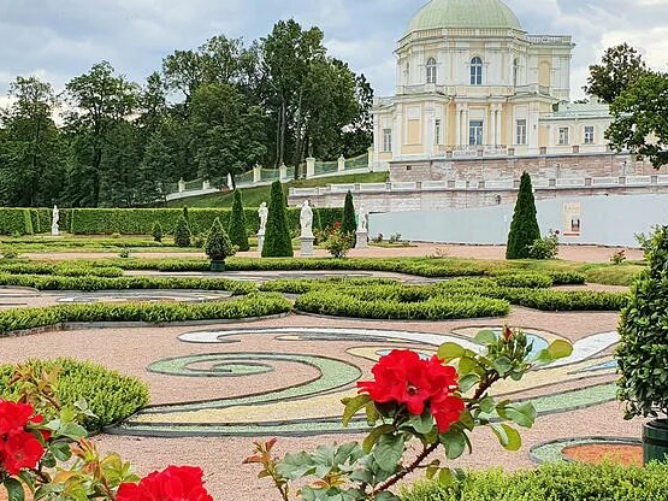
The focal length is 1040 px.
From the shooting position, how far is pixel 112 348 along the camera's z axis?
12.8 metres

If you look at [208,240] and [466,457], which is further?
[208,240]

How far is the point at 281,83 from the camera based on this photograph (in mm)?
78431

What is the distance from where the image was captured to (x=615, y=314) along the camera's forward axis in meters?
16.8

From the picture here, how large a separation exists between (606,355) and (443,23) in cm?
6864

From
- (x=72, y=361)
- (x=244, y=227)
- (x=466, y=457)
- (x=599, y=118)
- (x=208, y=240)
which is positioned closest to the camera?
(x=466, y=457)

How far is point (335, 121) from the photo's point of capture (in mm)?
80841

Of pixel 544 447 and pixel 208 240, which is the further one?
pixel 208 240

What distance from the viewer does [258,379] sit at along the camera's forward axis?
10.4 m

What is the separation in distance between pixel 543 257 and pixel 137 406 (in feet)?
73.1

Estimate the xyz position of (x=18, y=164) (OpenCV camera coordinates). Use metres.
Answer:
(-20.47, -5.53, 67.67)

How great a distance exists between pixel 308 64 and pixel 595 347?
66413mm

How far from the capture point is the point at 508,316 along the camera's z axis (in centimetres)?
1631

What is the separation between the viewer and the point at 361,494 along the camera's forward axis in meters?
1.87

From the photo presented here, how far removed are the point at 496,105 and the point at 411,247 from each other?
3560 centimetres

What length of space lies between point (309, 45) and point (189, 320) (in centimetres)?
6298

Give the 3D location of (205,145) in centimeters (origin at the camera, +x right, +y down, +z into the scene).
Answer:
(-846, -679, 6894)

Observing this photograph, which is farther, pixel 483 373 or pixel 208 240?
pixel 208 240

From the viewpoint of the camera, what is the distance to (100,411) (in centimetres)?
801

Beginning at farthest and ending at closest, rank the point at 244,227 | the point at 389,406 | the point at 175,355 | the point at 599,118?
1. the point at 599,118
2. the point at 244,227
3. the point at 175,355
4. the point at 389,406

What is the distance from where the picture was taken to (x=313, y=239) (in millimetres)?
37038

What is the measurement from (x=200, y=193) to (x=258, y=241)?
35.3 m

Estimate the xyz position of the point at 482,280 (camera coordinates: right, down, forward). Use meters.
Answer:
(2.86, 0.60, 20.37)
